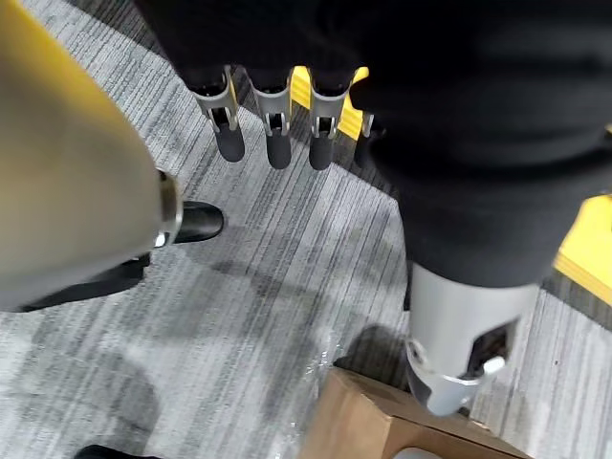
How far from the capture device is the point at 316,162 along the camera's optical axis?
0.167 metres

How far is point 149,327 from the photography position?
0.517 metres

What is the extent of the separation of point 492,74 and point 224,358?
581 mm

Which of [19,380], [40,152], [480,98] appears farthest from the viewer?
[19,380]

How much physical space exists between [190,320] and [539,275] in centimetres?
54.2

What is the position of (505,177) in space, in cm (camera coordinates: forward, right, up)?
(8.7, 5.7, 1.8)

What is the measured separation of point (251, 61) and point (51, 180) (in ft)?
0.342

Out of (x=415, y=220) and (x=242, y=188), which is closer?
(x=415, y=220)

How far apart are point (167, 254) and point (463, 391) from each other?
50.6 cm

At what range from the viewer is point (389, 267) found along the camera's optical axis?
62.3 centimetres

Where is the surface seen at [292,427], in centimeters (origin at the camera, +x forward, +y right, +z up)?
(56.5, -4.4, -37.2)

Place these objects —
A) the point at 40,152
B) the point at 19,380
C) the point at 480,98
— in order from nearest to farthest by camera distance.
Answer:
the point at 480,98
the point at 40,152
the point at 19,380

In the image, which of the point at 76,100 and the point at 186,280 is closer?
the point at 76,100

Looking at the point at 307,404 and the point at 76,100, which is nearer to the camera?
the point at 76,100

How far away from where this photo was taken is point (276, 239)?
0.573 m

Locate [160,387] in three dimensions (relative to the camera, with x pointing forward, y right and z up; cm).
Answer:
(51.5, -27.5, -26.7)

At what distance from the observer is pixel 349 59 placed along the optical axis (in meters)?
0.077

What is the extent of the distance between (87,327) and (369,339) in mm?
519

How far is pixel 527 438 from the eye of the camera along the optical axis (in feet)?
2.147

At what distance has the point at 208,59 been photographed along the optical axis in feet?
0.259

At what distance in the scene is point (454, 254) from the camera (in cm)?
11.8

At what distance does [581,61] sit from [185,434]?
0.670 meters

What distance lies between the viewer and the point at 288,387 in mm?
563
